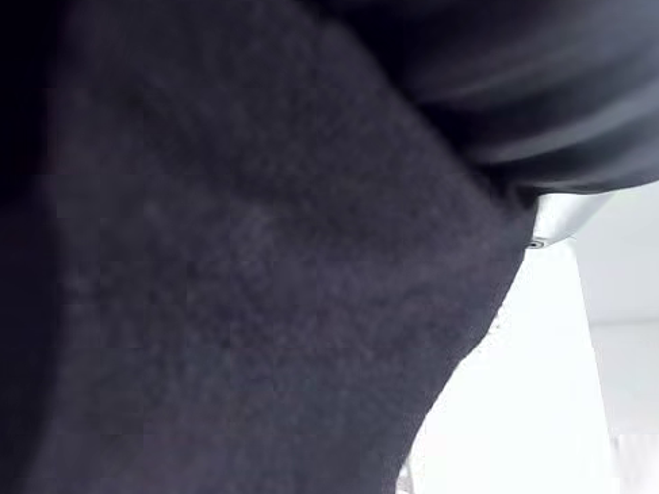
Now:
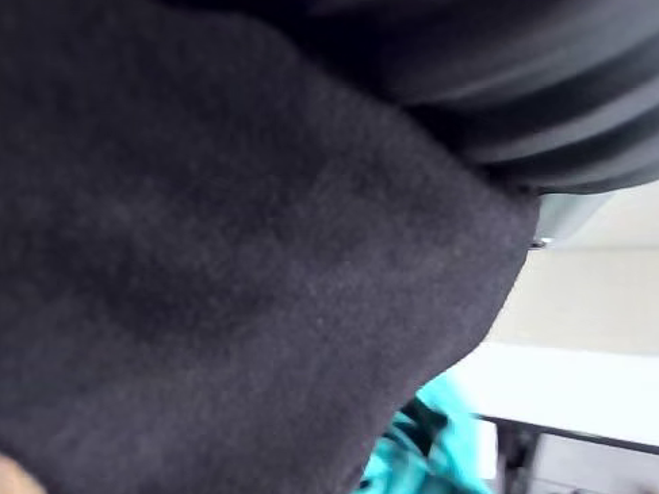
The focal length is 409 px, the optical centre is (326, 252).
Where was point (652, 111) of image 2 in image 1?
on the gripper
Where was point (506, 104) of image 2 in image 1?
on the gripper
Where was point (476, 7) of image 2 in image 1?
on the gripper
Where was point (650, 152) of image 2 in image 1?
on the gripper
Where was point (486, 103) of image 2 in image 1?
on the gripper
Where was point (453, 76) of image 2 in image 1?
on the gripper
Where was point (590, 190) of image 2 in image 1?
on the gripper
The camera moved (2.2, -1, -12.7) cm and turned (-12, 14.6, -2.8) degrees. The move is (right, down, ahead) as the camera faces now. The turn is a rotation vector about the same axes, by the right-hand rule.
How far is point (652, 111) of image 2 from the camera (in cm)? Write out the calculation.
Same point in image 1: it moves with the camera, so can't triangulate
Depth by eye ≈ 6.2 cm
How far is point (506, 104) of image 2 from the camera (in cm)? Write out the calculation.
Same point in image 1: it moves with the camera, so can't triangulate
Depth by eye ≈ 6.3 cm
